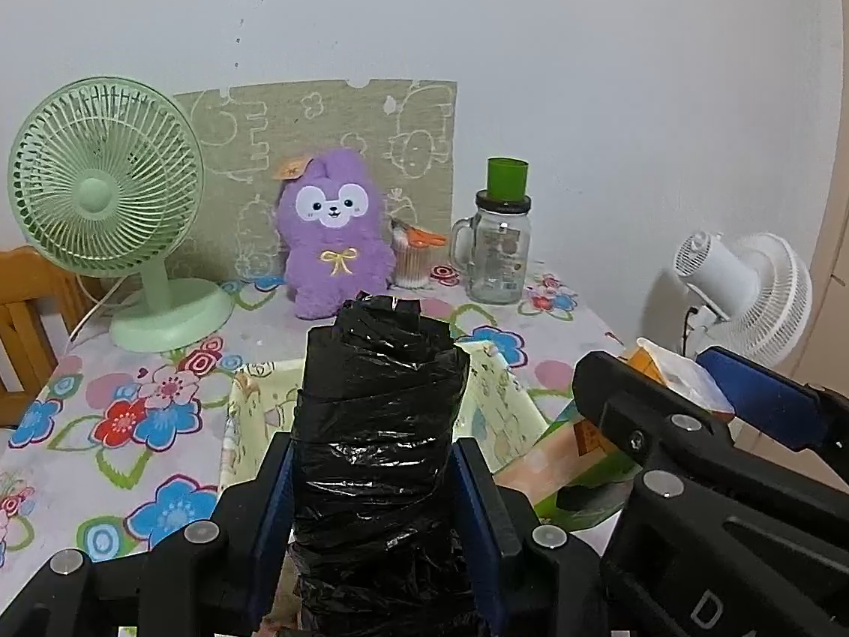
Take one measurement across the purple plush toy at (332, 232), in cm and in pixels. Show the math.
Actual span ≈ 12.2 cm
Endpoints: (286, 243), (380, 222)
Span in pixels = √((380 − 286)² + (243 − 222)²) = 96 px
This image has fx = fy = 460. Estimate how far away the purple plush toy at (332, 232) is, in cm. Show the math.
Distance = focal length × actual span ÷ span in pixels = 460 × 12.2 ÷ 96 = 58.5 cm
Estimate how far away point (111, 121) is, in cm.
35.1
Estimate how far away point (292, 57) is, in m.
0.54
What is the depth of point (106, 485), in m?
0.34
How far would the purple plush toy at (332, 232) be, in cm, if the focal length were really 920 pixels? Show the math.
Distance = focal length × actual span ÷ span in pixels = 920 × 12.2 ÷ 96 = 116.9 cm
